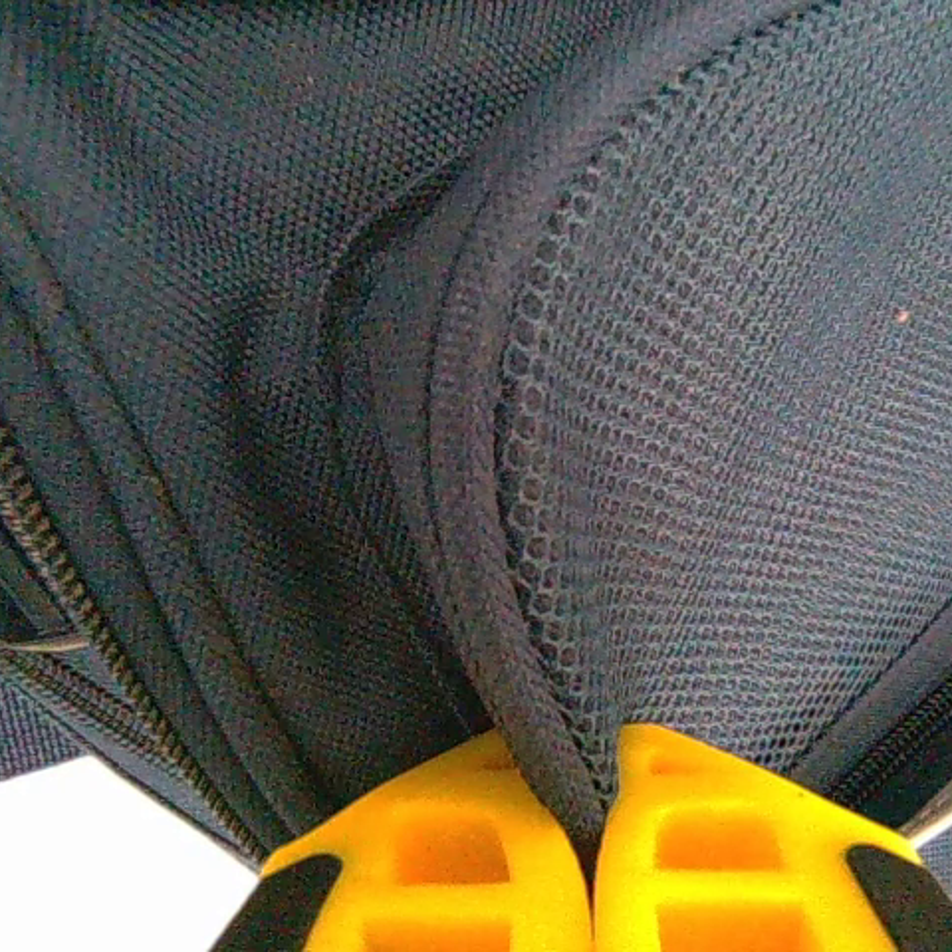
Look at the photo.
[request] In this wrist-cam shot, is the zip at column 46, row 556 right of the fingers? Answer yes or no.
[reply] No
